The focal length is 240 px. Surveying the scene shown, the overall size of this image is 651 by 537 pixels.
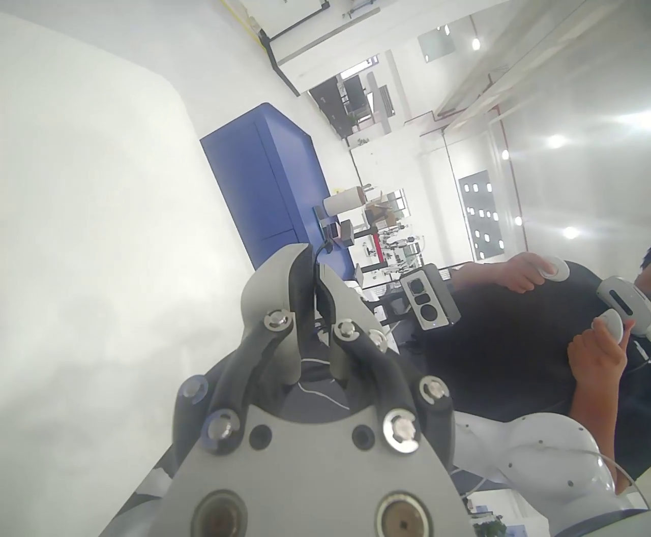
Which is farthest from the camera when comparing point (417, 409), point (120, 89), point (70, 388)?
point (120, 89)

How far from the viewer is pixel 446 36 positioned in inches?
188.24

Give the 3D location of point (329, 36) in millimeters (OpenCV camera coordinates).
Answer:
(189, -3304, 3301)

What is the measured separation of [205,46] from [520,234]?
7633 mm

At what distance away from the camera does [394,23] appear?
130.00 inches

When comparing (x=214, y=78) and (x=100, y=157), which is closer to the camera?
(x=100, y=157)

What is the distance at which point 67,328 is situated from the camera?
244 mm

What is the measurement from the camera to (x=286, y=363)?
93mm

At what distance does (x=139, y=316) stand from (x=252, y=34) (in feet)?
14.40

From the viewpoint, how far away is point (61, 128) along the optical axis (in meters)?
0.28

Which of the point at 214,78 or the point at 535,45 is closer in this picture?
the point at 214,78

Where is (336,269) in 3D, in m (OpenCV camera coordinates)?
(0.070, 0.006, 0.850)

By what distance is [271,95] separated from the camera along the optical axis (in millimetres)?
3186

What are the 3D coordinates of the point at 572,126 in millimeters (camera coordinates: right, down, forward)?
(4899, -2712, 4181)

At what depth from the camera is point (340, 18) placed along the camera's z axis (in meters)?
3.21

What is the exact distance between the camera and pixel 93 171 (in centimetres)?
31.1

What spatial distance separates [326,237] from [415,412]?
778mm

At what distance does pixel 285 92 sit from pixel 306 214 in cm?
412.9

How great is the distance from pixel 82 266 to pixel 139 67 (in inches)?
16.10

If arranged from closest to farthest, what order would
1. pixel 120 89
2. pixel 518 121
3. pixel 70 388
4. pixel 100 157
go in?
pixel 70 388, pixel 100 157, pixel 120 89, pixel 518 121

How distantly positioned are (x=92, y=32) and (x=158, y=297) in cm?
162.8

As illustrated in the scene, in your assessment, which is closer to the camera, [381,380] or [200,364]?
[381,380]

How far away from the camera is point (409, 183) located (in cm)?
665.6
